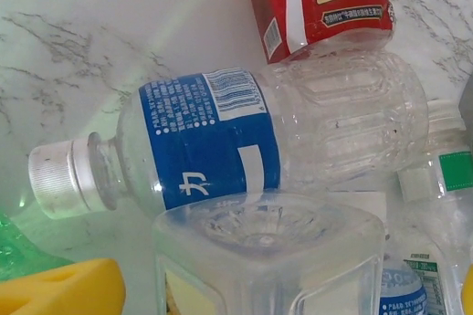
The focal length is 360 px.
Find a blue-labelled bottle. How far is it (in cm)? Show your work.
Pixel: (271, 132)
Edge pixels: (29, 169), (426, 105)
Size in pixels = √((426 - 29)² + (169 - 105)²) = 402 px
Actual size ≈ 16.0 cm
Distance from the camera = focal length · actual size / size in pixels = 360 · 16.0 / 402 = 14.3 cm
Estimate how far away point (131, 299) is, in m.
0.17
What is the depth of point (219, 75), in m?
0.14
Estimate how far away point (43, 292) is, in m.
0.07
